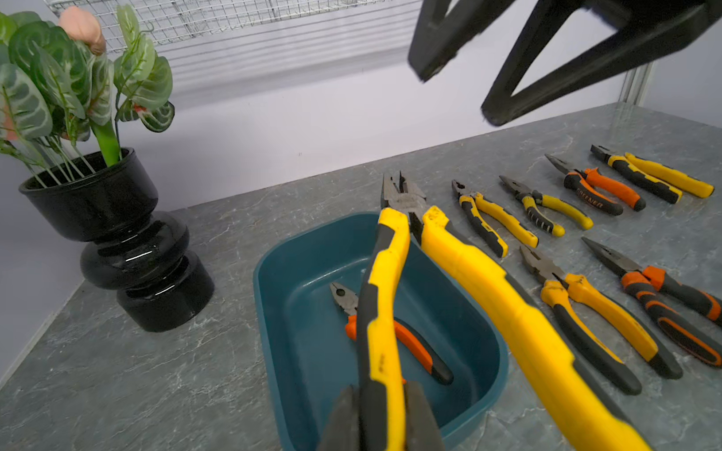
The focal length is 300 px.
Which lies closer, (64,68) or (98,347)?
(64,68)

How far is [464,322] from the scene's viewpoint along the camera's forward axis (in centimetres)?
25.1

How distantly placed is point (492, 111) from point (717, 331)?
1.002 feet

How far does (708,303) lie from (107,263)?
1.889 ft

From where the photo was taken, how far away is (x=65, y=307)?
1.418 feet

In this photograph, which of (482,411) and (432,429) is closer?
(432,429)

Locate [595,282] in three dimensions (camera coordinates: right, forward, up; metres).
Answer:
(0.251, 0.310, -0.057)

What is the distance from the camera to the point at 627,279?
0.955ft

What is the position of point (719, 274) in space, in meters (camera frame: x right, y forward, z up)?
(0.366, 0.290, -0.047)

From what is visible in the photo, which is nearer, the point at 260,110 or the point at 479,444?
the point at 479,444

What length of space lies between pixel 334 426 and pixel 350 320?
0.236 meters

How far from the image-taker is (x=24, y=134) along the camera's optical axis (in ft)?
0.916

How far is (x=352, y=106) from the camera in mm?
608

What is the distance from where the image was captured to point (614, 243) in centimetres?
34.7

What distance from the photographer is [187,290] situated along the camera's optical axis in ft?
1.193

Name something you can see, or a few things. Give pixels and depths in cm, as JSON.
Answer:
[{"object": "vase", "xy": [126, 245], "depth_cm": 31.8}]

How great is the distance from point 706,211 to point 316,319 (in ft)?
1.629

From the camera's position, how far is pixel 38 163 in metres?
0.283
